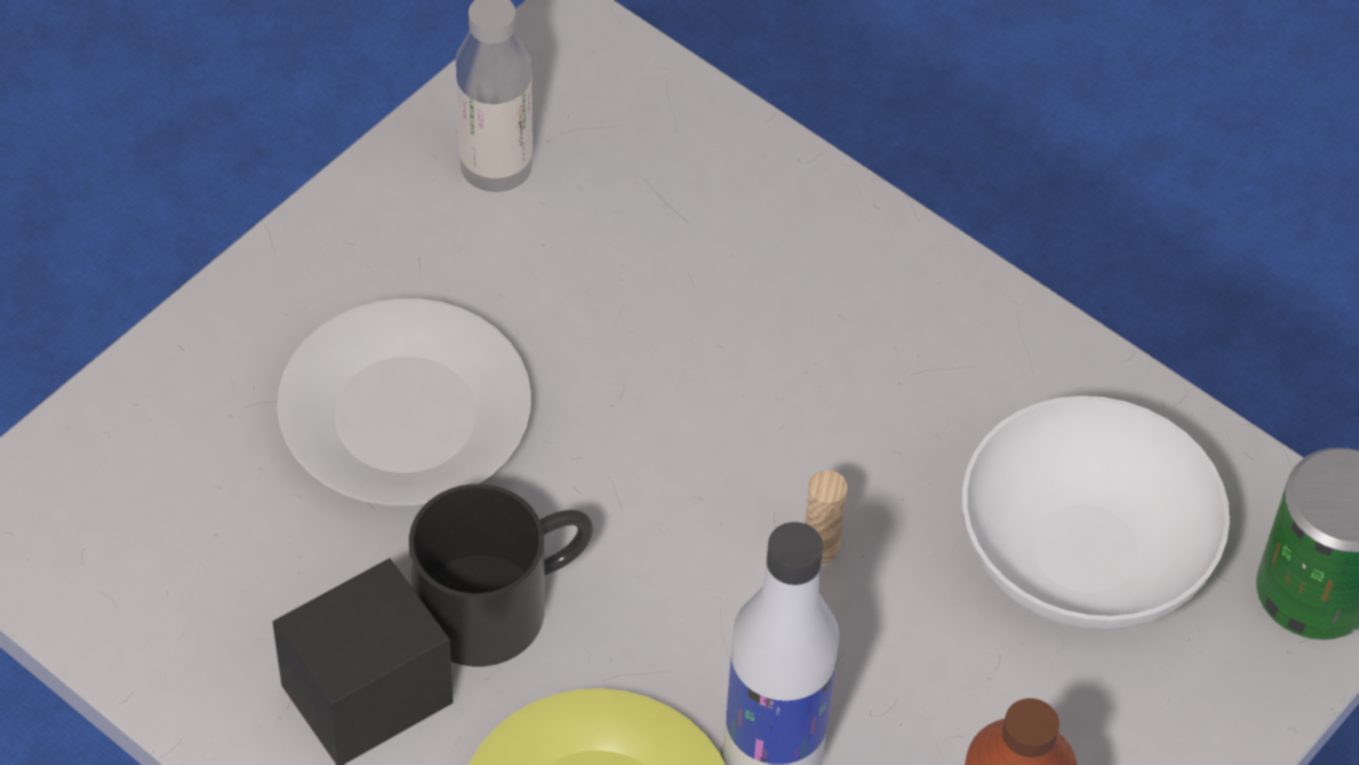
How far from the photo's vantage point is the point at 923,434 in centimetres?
208.4

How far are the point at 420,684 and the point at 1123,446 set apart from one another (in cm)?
47.4

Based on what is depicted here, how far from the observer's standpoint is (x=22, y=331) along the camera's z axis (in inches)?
120.93

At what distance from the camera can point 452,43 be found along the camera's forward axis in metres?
3.295

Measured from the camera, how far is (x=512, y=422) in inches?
81.09

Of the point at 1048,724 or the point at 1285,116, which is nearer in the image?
the point at 1048,724

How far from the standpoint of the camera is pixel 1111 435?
2052 millimetres

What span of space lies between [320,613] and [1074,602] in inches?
18.31

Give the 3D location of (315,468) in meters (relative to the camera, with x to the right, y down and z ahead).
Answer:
(-0.227, 0.054, 2.033)

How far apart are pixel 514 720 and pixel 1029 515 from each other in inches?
13.99

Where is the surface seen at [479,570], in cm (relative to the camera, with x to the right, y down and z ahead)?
(-12.4, 11.6, 201.0)

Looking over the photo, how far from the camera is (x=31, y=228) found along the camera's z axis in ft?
10.310

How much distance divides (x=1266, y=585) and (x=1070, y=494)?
5.44 inches

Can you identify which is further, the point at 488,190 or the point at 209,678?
the point at 488,190

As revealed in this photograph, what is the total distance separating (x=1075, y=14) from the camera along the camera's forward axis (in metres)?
3.342

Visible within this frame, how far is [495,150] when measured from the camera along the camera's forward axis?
2.153 meters

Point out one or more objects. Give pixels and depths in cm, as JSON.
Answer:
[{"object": "bowl", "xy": [1094, 512], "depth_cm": 204.8}, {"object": "plate", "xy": [403, 401], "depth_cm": 208.2}]

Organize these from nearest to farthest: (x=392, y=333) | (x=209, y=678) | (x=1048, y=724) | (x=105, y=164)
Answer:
(x=1048, y=724)
(x=209, y=678)
(x=392, y=333)
(x=105, y=164)
